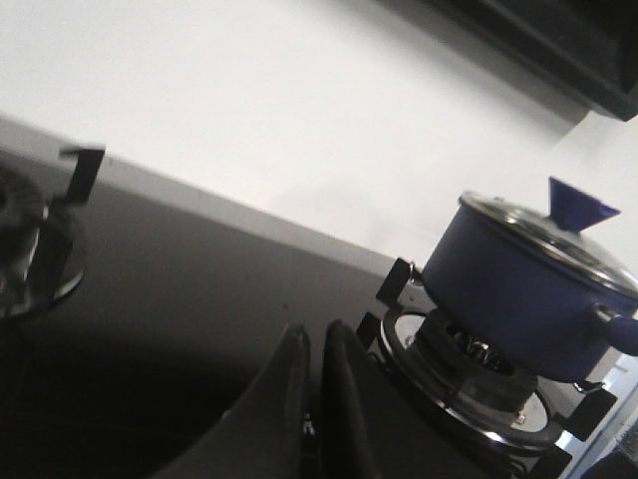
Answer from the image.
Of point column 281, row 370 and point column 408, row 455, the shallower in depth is point column 408, row 455.
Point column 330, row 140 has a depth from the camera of 0.61 m.
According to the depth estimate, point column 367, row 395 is 0.08 m from the camera.
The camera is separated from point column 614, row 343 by 0.34 m.
